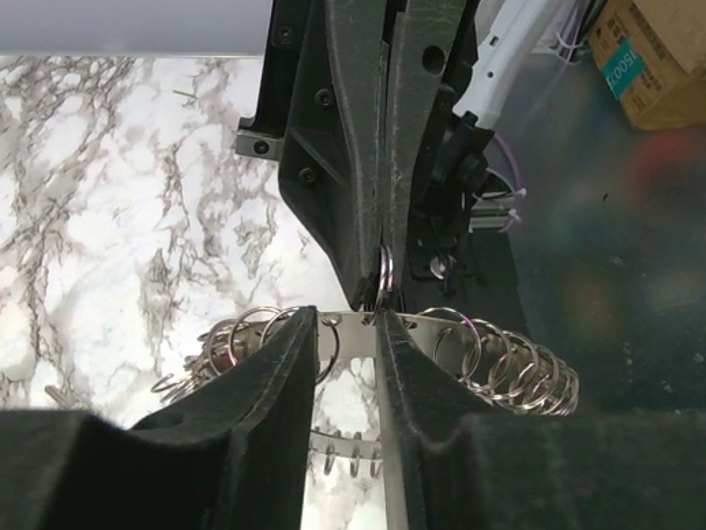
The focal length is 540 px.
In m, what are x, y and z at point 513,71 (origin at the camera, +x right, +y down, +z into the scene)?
(0.137, -0.166, 0.448)

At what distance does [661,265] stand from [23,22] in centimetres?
84.1

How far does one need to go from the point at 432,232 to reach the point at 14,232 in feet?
1.414

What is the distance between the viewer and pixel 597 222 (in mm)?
610

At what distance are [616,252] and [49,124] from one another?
0.668 metres

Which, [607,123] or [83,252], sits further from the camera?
[607,123]

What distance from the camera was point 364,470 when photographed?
45.8 centimetres

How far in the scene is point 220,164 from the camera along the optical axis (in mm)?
613

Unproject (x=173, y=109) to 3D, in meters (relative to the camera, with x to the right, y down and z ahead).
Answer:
(-0.218, -0.189, 0.649)

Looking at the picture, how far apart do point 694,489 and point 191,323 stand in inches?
20.22

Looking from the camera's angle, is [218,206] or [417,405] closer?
[417,405]

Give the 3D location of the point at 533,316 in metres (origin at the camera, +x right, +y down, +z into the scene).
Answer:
(0.185, 0.053, 0.542)

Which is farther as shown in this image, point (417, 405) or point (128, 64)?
point (128, 64)

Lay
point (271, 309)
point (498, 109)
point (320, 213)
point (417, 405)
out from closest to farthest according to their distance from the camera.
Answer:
point (417, 405)
point (320, 213)
point (498, 109)
point (271, 309)

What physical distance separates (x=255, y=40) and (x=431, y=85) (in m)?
0.650

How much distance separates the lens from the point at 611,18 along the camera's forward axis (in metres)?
0.682

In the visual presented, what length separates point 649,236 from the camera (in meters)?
0.606

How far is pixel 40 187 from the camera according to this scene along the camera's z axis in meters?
0.576

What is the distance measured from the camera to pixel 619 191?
2.091 feet

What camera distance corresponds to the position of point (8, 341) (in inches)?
19.26

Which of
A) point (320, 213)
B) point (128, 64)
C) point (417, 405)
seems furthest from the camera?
point (128, 64)

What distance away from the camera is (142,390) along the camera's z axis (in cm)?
47.7

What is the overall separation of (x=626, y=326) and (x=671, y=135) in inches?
12.37
